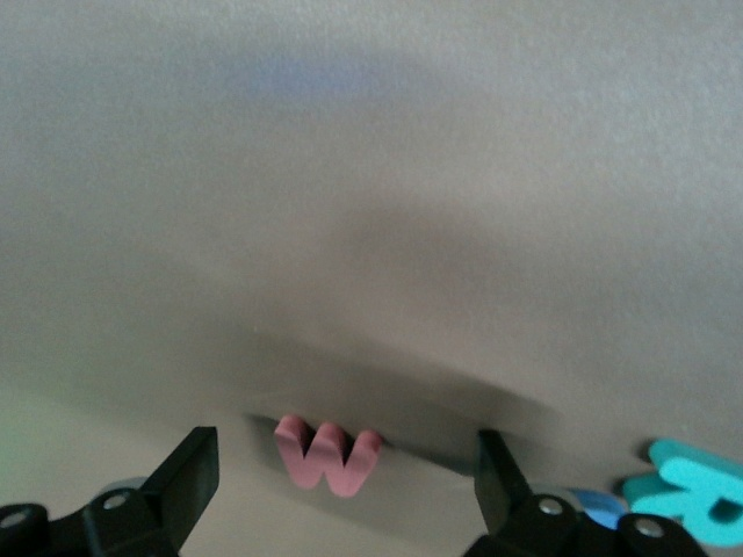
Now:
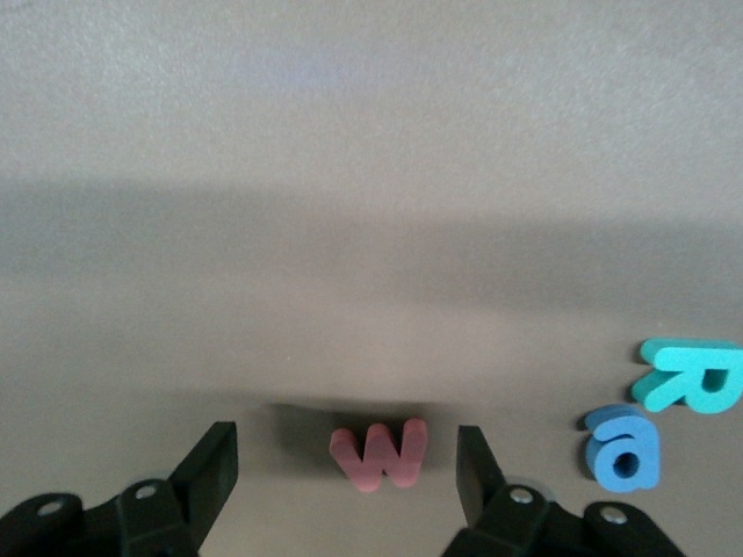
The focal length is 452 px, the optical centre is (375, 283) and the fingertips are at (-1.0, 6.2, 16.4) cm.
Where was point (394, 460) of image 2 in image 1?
[337, 466]
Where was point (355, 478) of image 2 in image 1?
[293, 471]
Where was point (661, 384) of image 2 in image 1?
[659, 493]
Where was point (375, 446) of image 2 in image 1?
[322, 447]
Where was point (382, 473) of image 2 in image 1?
[322, 476]
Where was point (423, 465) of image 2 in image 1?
[368, 480]
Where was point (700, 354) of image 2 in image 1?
[719, 479]
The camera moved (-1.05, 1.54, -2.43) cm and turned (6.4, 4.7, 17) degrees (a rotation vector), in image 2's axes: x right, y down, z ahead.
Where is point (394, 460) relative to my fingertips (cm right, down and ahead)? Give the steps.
Same point in image 1: (337, 466)
Lens distortion: small
With the camera's turn undone = (337, 466) rotated by (-6.4, -4.7, -17) degrees = (363, 537)
Disparity in y = 537 - 460 = 77 px
Pixels from centre = 537 - 283 = 254 px
Depth = (focal length * move down - pixels from centre * move ahead) / disparity = (452 * 1.54 - 254 * (-2.43)) / 77 = (696.08 - (-617.22)) / 77 = 1313.3 / 77 = 17.1 cm
Right of the camera = (x - centre x) * depth / focal length = (394 - 375) * 17.1 / 452 = 0.7 cm
Down from the camera = (y - centre y) * depth / focal length = (460 - 283) * 17.1 / 452 = 6.7 cm
Offset = (right, down, depth) - fingertips = (0.7, 6.7, 17.1) - (-1.0, 6.2, 16.4) = (1.7, 0.5, 0.7) cm
Between the fingers? maybe
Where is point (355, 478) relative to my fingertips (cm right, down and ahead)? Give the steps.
Same point in image 1: (293, 471)
Lens distortion: small
With the camera's turn undone = (293, 471) rotated by (-6.4, -4.7, -17) degrees = (320, 559)
Disparity in y = 559 - 478 = 81 px
Pixels from centre = 559 - 283 = 276 px
Depth = (focal length * move down - pixels from centre * move ahead) / disparity = (452 * 1.54 - 276 * (-2.43)) / 81 = (696.08 - (-670.68)) / 81 = 1366.76 / 81 = 16.9 cm
Right of the camera = (x - centre x) * depth / focal length = (355 - 375) * 16.9 / 452 = -0.7 cm
Down from the camera = (y - centre y) * depth / focal length = (478 - 283) * 16.9 / 452 = 7.3 cm
Offset = (right, down, depth) - fingertips = (-0.7, 7.3, 16.9) - (-1.0, 6.2, 16.4) = (0.3, 1.1, 0.5) cm
Between the fingers? maybe
